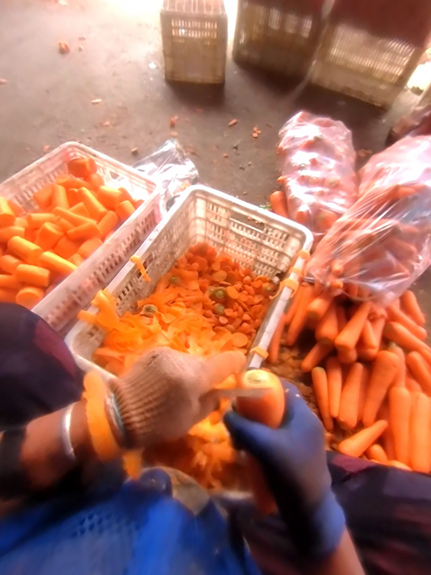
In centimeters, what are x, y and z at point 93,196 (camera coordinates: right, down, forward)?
(-33.7, -25.1, 73.6)

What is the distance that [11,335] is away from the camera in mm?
393

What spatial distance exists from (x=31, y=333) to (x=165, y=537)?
0.331 m

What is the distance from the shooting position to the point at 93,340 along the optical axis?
588 millimetres

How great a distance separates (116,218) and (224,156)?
0.710m

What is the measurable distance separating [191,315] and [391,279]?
1.770 feet

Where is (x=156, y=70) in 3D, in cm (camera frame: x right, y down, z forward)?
(-33.7, -124.7, 152.9)

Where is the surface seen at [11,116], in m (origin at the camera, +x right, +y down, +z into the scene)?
(-0.932, -0.781, 1.216)

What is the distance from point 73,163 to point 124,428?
2.680 feet

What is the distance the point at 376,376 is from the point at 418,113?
3.981 feet

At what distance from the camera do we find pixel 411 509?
0.345 meters

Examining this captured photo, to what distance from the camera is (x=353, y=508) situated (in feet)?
1.208

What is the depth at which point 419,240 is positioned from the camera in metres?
0.731

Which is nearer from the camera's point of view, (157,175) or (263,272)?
(263,272)

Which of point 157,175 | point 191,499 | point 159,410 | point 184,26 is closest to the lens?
point 159,410

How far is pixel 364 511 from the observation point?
0.359m

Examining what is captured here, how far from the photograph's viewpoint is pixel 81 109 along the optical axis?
1309 mm

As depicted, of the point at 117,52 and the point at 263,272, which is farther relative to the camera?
the point at 117,52

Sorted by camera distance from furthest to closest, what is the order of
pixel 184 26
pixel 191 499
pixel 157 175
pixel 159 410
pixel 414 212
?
pixel 184 26, pixel 157 175, pixel 414 212, pixel 191 499, pixel 159 410

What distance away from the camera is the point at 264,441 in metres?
0.269

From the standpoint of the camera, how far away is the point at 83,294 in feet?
2.149

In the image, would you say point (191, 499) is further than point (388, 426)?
No

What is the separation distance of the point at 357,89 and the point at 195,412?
6.186 feet
